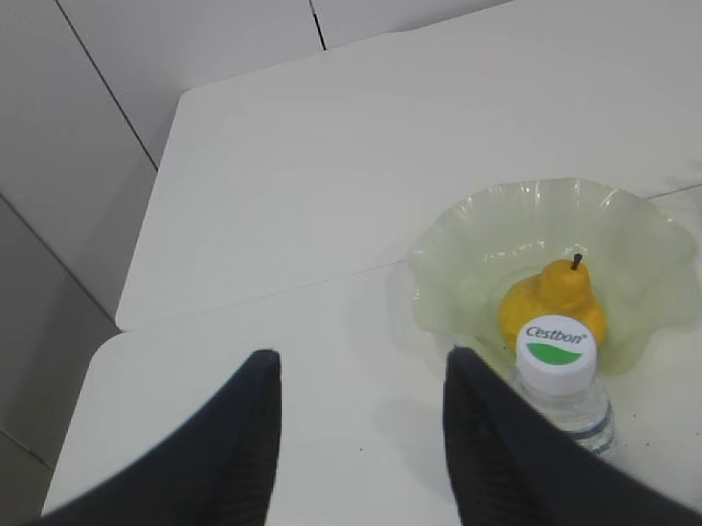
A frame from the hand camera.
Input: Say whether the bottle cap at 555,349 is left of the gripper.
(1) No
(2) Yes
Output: (1)
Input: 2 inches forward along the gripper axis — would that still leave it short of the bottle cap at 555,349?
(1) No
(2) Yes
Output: (2)
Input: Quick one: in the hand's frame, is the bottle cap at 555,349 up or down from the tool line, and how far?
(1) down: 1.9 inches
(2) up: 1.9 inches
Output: (1)
